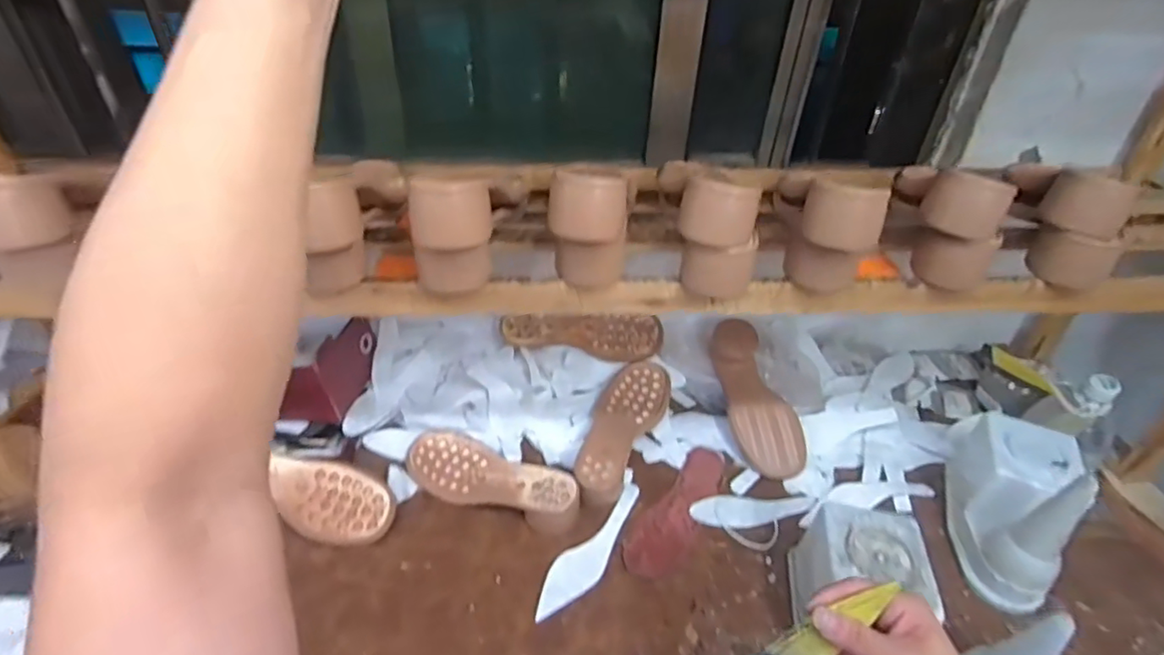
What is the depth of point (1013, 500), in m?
0.623
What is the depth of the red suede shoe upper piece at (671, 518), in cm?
73.8
